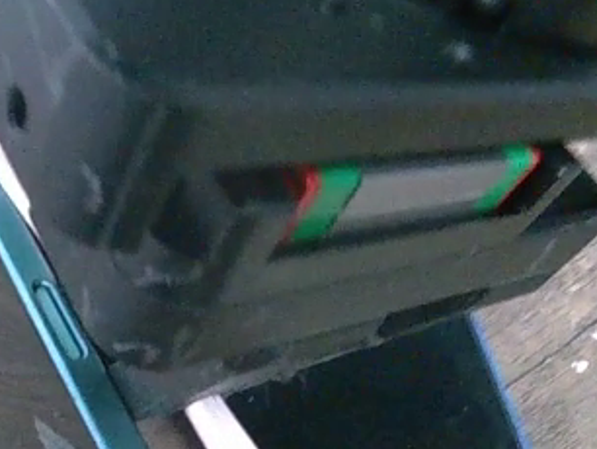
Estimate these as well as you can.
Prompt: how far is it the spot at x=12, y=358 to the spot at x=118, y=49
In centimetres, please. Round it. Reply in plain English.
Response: The 3D distance between the spot at x=12, y=358 and the spot at x=118, y=49 comes to 10 cm.

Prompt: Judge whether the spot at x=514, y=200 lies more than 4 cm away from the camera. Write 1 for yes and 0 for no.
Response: 1

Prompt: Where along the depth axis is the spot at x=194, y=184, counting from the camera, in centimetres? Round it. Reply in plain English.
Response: The spot at x=194, y=184 has a depth from the camera of 5 cm.

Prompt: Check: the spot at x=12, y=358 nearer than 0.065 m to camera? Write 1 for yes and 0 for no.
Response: 0

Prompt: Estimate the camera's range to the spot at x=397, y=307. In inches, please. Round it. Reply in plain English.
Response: From where the picture was taken, the spot at x=397, y=307 is about 3 in away.

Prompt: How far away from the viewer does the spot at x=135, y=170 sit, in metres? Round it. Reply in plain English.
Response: The distance between the lens and the spot at x=135, y=170 is 0.04 m.

